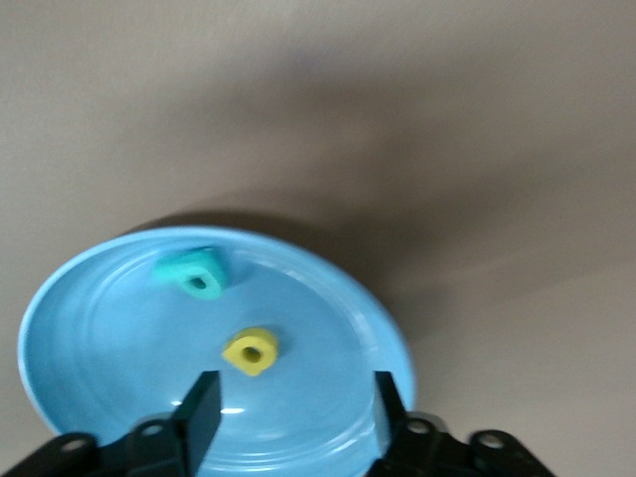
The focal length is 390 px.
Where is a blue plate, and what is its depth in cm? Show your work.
Location: (117, 342)
Opposite edges: (19, 352), (406, 352)
Span in pixels = 406 − 19 = 387 px
Real span ≈ 18.5 cm
Depth = focal length × real span ÷ span in pixels = 390 × 18.5 ÷ 387 = 18.6 cm
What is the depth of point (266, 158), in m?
0.16
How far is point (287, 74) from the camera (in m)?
0.15
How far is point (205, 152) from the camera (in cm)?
16.3
